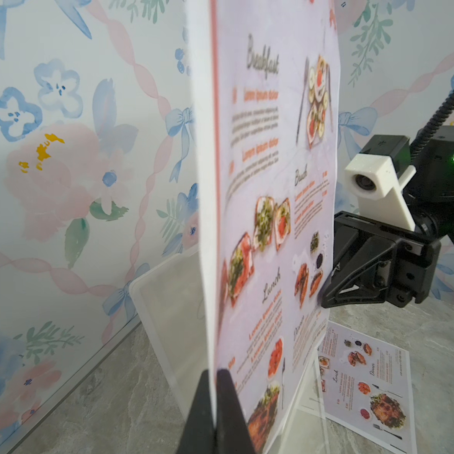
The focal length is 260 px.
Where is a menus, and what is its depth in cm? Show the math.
Position in the image: (363, 366)
Opposite edges: (323, 394), (411, 386)
Size in the image = √((411 − 323)² + (394 − 386)²) = 88 px
True size ≈ 18.1 cm
Depth = focal length × true size / size in the image = 260 × 18.1 / 88 = 53.5 cm
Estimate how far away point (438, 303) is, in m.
0.676
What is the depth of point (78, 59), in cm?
38.6
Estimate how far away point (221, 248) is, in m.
0.081
